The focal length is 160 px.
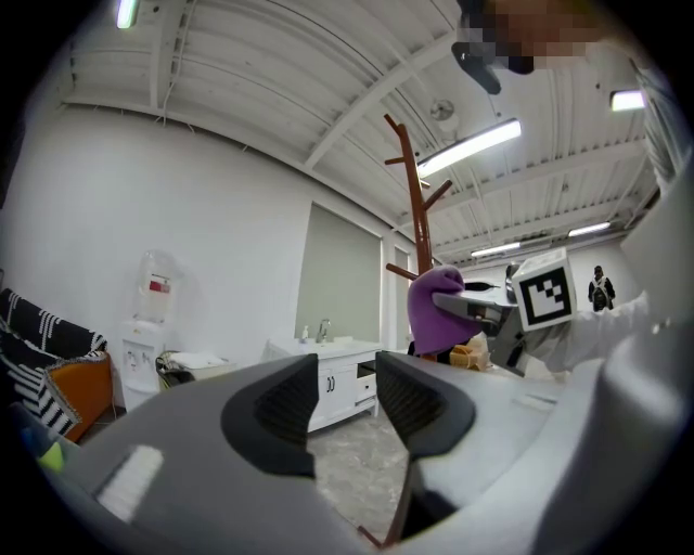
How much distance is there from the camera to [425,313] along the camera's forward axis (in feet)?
0.829

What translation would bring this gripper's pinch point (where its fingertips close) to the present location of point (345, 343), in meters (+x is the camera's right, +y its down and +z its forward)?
(-0.053, 0.693, 1.601)

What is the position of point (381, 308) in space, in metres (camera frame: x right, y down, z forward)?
(0.497, 0.521, 2.500)

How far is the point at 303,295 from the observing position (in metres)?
1.616

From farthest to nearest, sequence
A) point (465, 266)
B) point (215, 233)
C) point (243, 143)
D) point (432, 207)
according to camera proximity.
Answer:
point (465, 266) > point (432, 207) > point (243, 143) > point (215, 233)

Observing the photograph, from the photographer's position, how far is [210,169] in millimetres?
1099

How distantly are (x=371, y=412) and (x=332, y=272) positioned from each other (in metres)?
1.601

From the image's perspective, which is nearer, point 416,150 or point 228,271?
point 228,271

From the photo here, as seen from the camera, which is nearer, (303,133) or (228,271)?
(228,271)

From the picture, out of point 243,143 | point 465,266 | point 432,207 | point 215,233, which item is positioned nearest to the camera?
point 215,233

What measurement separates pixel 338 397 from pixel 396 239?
108.22 inches

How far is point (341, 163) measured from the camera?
1760 millimetres

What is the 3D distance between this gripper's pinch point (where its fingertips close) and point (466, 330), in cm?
18.6

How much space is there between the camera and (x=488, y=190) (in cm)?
165.0

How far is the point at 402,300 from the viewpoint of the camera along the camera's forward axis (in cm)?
293.4

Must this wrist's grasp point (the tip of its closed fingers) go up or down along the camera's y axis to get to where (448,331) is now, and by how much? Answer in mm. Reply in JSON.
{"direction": "down", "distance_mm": 33}

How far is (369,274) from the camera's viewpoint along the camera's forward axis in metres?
2.423

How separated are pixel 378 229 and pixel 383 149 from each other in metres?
1.373

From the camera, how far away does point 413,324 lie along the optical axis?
0.901 feet

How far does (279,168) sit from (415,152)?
5.180 ft

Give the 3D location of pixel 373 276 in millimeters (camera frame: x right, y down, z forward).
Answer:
(372, 26, 2498)

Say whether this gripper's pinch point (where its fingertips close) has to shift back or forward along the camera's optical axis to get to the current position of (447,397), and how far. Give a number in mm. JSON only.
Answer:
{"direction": "back", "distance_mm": 57}

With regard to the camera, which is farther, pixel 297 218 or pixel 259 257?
pixel 297 218

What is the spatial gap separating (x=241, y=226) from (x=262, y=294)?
2.137 feet

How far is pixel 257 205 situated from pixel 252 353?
1367 millimetres

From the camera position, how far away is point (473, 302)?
17.9cm

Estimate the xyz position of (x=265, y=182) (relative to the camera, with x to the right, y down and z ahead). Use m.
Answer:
(-0.895, -0.987, 1.486)
